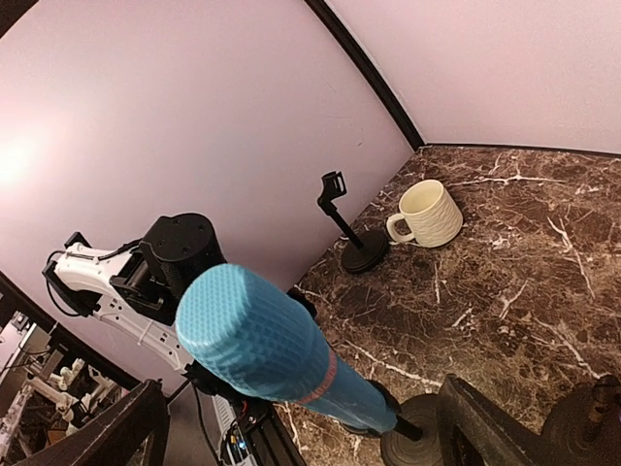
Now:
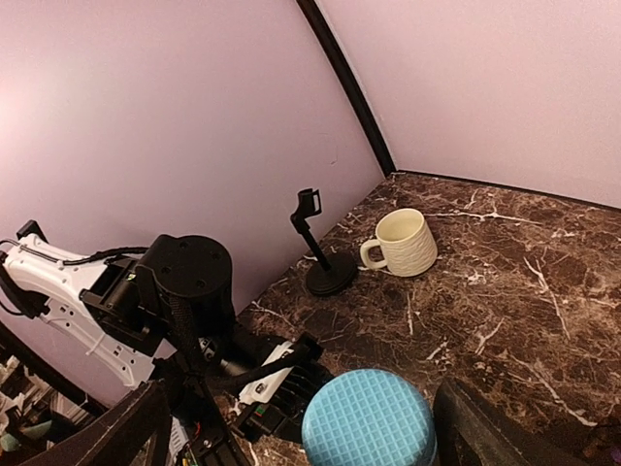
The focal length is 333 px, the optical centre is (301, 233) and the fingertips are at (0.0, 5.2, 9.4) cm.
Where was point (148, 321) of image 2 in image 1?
[162, 293]
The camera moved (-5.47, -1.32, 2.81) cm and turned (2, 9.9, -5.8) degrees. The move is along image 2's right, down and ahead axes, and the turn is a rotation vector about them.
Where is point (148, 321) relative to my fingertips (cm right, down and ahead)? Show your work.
Match in image 1: (162, 293)
Lens distortion: too large to triangulate
Depth ≈ 26.3 cm
Right of the camera ≈ -13.3 cm
Down from the camera ≈ 7.7 cm
Offset = (right, down, depth) - fingertips = (-13.3, 7.7, 26.3) - (0.0, 5.2, 9.4) = (-13.3, 2.5, 16.9) cm
If I closed now, would that point be between the fingertips? no
